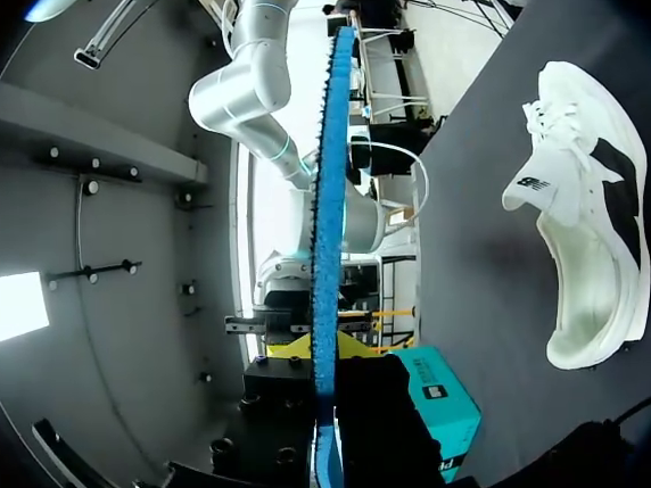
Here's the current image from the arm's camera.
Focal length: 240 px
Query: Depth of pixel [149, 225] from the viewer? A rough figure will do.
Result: 226 centimeters.
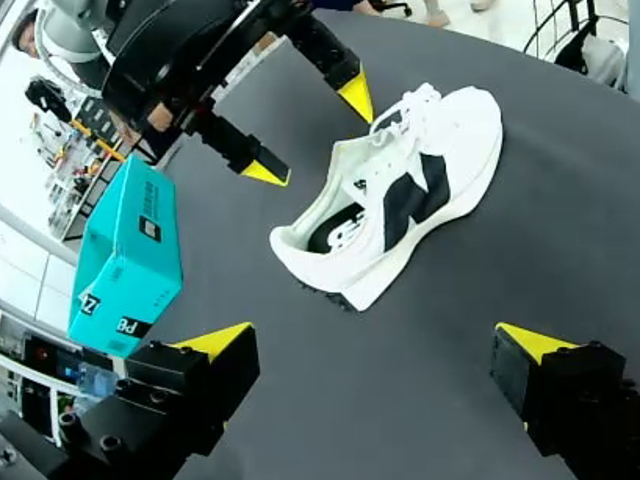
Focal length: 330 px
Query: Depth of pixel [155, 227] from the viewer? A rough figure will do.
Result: 64 centimeters.
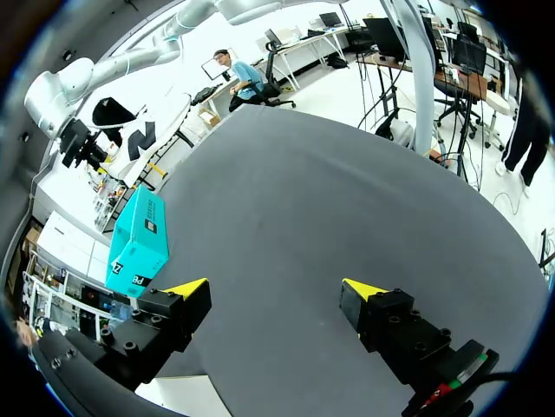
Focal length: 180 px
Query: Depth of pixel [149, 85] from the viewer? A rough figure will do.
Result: 186 centimeters.
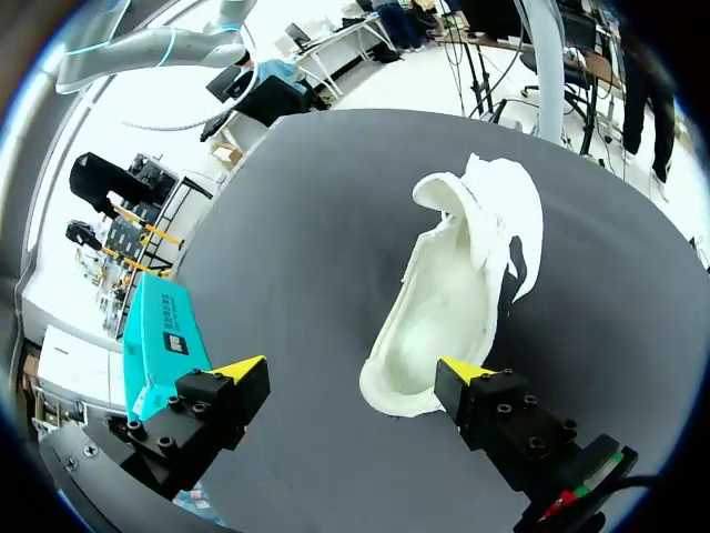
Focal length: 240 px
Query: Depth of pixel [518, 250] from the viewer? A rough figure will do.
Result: 22 centimeters.
